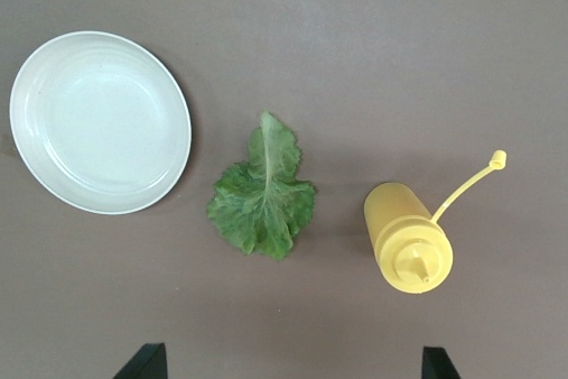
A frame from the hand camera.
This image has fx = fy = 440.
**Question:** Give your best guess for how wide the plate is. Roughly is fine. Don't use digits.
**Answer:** Twenty centimetres.

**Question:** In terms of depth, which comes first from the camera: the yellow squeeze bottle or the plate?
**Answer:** The yellow squeeze bottle.

